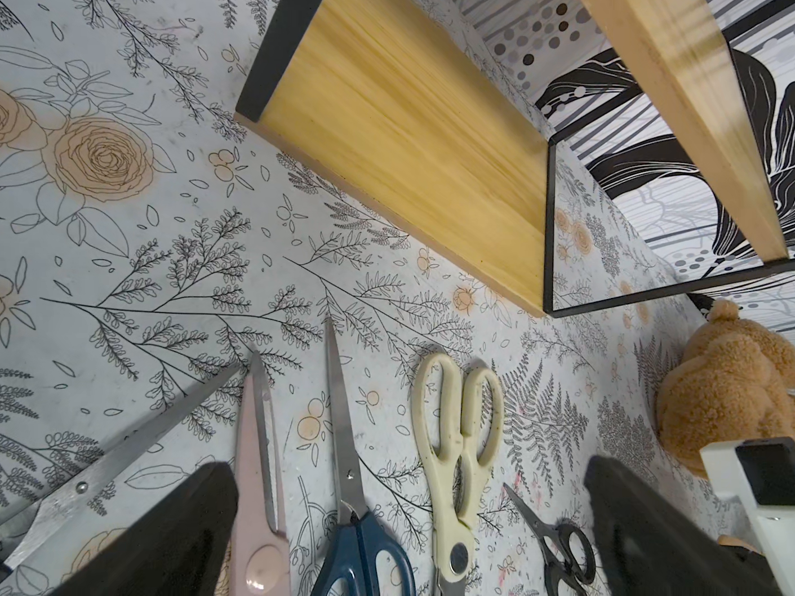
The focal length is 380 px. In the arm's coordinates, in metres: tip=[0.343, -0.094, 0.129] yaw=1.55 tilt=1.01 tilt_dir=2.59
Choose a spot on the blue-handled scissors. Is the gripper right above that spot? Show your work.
Blue-handled scissors: at (360, 538)
Going straight down, the gripper lands at: (251, 445)
Offset right in the picture ≈ 0.060 m
Offset up in the picture ≈ -0.044 m
Picture right, in the arm's axes = (cos(yaw), sin(yaw)) = (cos(1.55), sin(1.55)) = (0.021, 1.000)
Picture up, in the arm's axes = (-sin(yaw), cos(yaw)) = (-1.000, 0.021)
Move = offset right * picture right + offset up * picture up = 0.060 * (0.021, 1.000) + (-0.044) * (-1.000, 0.021) = (0.045, 0.059) m
Target = tip + move = (0.343, -0.094) + (0.045, 0.059) = (0.388, -0.035) m
Distance to move = sqrt(0.045^2 + 0.059^2) = 0.074 m
Lined up (within 0.02 m)? 0.074 >= 0.02, so no
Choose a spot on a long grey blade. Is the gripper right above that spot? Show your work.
Long grey blade: at (60, 505)
Going straight down, the gripper lands at: (251, 445)
Offset right in the picture ≈ -0.065 m
Offset up in the picture ≈ -0.016 m
Picture right, in the arm's axes = (cos(yaw), sin(yaw)) = (cos(1.55), sin(1.55)) = (0.021, 1.000)
Picture up, in the arm's axes = (-sin(yaw), cos(yaw)) = (-1.000, 0.021)
Move = offset right * picture right + offset up * picture up = -0.065 * (0.021, 1.000) + (-0.016) * (-1.000, 0.021) = (0.015, -0.065) m
Target = tip + move = (0.343, -0.094) + (0.015, -0.065) = (0.358, -0.159) m
Distance to move = sqrt(0.015^2 + (-0.065)^2) = 0.067 m
Lined up (within 0.02 m)? 0.067 >= 0.02, so no
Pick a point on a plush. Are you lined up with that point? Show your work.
Plush: at (721, 397)
Going straight down, the gripper lands at: (251, 445)
Offset right in the picture ≈ 0.447 m
Offset up in the picture ≈ 0.024 m
Picture right, in the arm's axes = (cos(yaw), sin(yaw)) = (cos(1.55), sin(1.55)) = (0.021, 1.000)
Picture up, in the arm's axes = (-sin(yaw), cos(yaw)) = (-1.000, 0.021)
Move = offset right * picture right + offset up * picture up = 0.447 * (0.021, 1.000) + 0.024 * (-1.000, 0.021) = (-0.015, 0.448) m
Target = tip + move = (0.343, -0.094) + (-0.015, 0.448) = (0.328, 0.354) m
Distance to move = sqrt((-0.015)^2 + 0.448^2) = 0.448 m
Lined up (within 0.02 m)? 0.448 >= 0.02, so no
